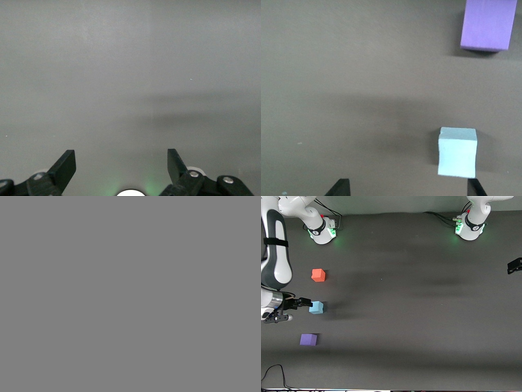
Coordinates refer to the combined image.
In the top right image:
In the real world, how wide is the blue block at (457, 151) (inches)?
2.2 inches, roughly.
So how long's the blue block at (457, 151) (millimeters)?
Around 82 millimeters, longest side.
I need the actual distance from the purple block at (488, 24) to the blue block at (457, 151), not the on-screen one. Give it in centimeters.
Somewhere around 18.1 centimeters.
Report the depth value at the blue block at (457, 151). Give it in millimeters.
Depth: 299 millimeters.
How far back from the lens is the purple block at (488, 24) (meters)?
I'd say 0.261 meters.
